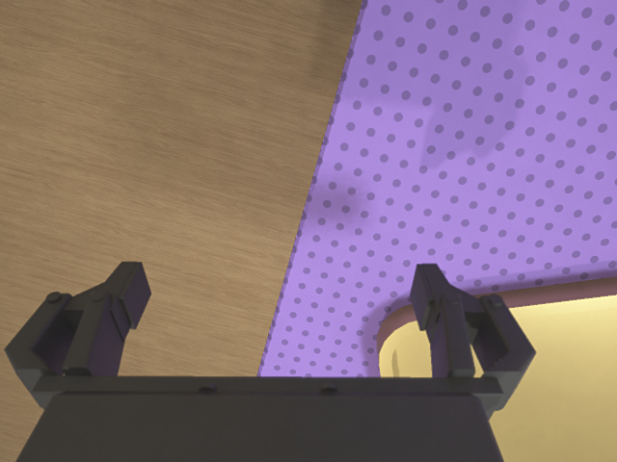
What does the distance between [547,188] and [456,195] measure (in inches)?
1.77

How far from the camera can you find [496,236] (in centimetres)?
21.3

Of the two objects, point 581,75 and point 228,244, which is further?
point 228,244

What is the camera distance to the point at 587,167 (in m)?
0.197

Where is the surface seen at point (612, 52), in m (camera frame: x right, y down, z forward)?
(0.137, -0.081, 0.177)

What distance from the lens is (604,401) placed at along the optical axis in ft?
0.803

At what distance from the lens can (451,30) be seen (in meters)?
0.178

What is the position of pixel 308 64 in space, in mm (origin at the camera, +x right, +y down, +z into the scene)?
(1, -432, 1017)

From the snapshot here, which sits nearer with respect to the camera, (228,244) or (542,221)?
(542,221)

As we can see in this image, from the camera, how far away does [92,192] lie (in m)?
1.189

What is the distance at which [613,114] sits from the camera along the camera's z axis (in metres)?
0.187

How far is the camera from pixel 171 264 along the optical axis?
4.139 feet

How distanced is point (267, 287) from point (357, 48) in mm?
1129

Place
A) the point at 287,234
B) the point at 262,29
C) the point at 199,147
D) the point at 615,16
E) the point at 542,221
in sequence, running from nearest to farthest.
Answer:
the point at 615,16 → the point at 542,221 → the point at 262,29 → the point at 199,147 → the point at 287,234

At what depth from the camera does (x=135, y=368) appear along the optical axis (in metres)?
1.431

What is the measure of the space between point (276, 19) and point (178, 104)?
0.341m

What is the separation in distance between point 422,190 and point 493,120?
0.046 m
